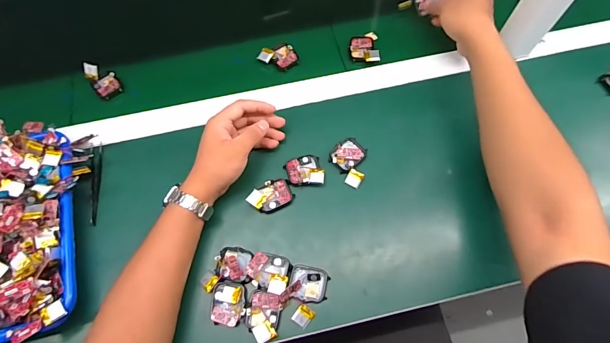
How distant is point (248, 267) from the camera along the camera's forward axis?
1.364 ft

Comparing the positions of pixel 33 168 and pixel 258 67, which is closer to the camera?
pixel 33 168

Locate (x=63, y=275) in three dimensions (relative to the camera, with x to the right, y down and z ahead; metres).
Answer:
(-0.270, 0.116, 0.404)

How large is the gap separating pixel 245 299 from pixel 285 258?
0.064 m

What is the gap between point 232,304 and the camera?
409mm

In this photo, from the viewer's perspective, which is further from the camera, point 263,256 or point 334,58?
point 334,58

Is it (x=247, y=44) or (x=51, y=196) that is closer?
(x=51, y=196)

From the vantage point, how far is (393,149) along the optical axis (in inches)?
19.51

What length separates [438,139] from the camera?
499 millimetres

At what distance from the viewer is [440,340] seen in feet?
1.989

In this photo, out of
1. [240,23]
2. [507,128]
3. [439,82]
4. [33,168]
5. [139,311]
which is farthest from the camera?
[240,23]

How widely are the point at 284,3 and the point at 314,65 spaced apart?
76.9cm

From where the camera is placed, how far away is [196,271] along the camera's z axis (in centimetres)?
42.2

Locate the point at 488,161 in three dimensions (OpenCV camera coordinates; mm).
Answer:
(214, -12, 420)

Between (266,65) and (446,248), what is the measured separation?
359 millimetres

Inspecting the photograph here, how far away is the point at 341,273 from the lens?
43.0cm

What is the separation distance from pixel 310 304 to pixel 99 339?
21.4cm

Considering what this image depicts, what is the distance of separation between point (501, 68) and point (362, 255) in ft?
0.897

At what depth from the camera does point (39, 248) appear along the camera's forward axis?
15.95 inches

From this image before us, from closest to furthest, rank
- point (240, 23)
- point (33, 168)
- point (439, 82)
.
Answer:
point (33, 168) → point (439, 82) → point (240, 23)

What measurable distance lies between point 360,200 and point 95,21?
3.288 ft

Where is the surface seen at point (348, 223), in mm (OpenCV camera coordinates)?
(54, 66, 454)

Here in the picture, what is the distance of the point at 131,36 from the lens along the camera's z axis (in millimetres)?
1102
